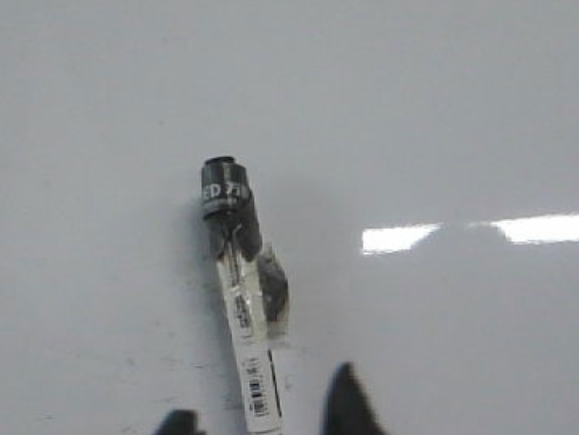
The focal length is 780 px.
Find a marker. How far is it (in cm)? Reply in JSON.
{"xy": [251, 280], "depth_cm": 31.4}
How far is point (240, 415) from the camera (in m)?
0.339
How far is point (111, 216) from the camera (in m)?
0.344
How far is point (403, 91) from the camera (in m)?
0.338
